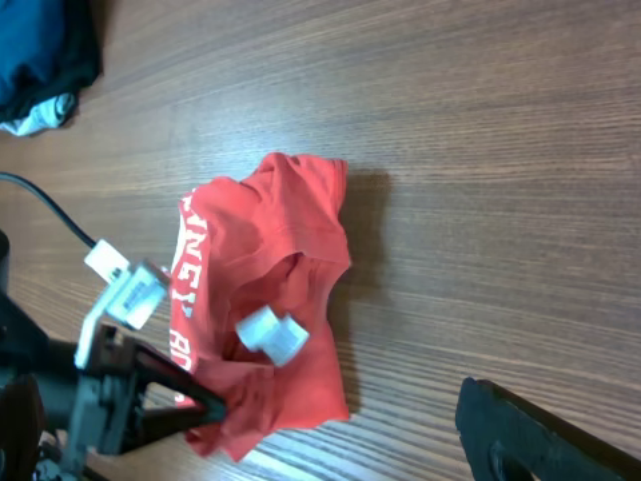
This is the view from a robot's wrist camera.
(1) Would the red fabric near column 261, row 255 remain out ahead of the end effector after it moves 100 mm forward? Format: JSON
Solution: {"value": true}
